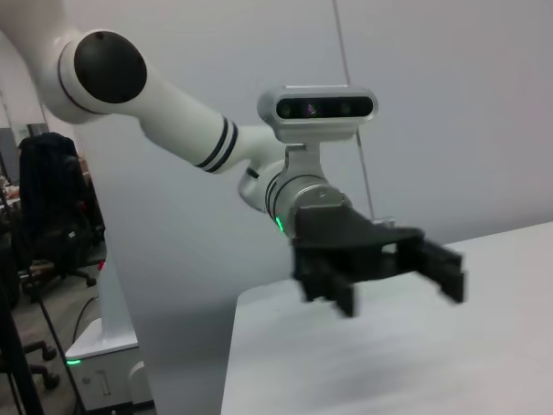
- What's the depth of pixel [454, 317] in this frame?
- It's about 62.7 cm away.
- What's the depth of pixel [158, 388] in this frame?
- It's about 94.3 cm away.
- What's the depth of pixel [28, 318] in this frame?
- It's about 308.2 cm away.
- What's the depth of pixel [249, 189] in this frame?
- It's about 59.6 cm away.
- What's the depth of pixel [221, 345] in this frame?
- It's about 93.0 cm away.
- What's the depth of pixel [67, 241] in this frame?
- It's about 341.6 cm away.
